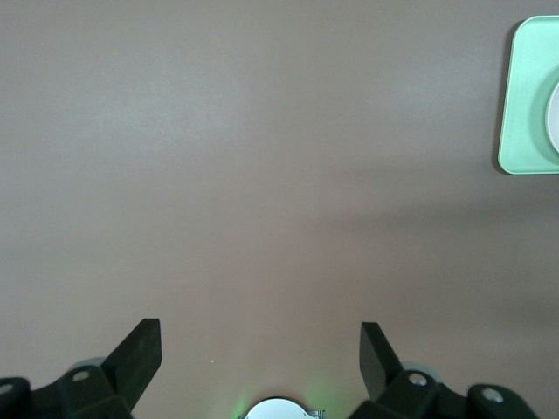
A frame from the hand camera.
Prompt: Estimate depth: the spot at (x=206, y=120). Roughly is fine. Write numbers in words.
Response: twenty-four inches

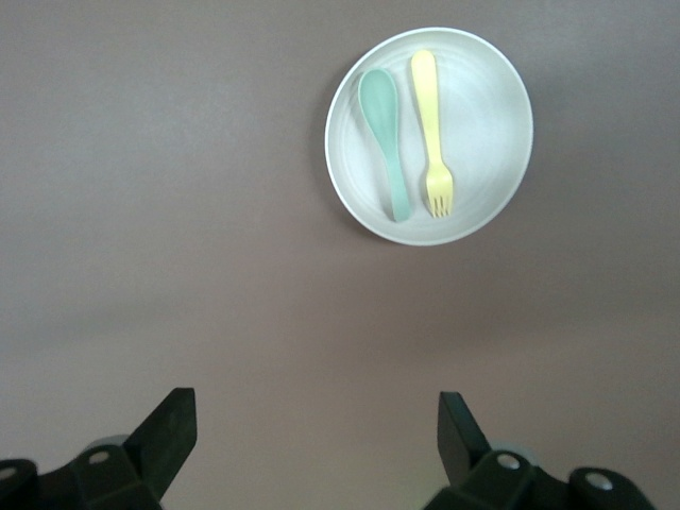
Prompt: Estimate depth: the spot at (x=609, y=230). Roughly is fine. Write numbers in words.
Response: eighteen inches

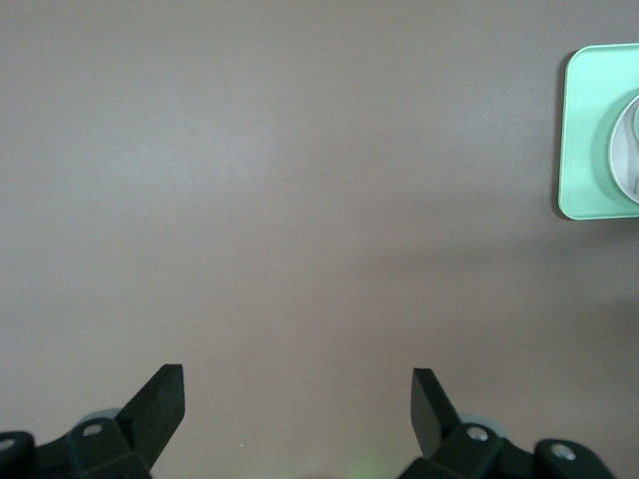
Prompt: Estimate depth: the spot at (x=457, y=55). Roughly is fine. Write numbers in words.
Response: twenty-three inches

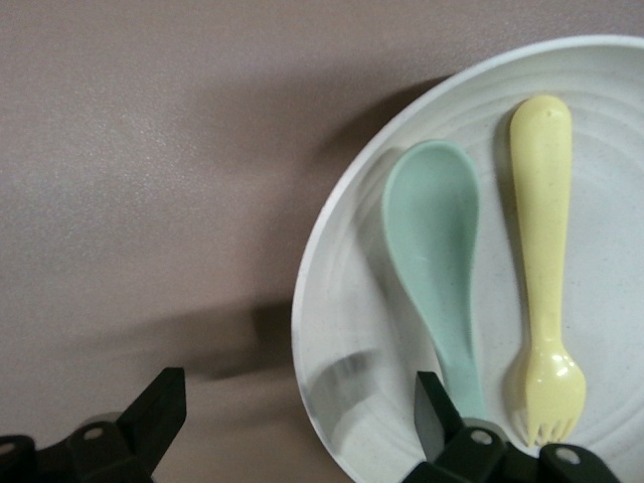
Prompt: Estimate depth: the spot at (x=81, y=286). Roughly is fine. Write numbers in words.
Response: six inches

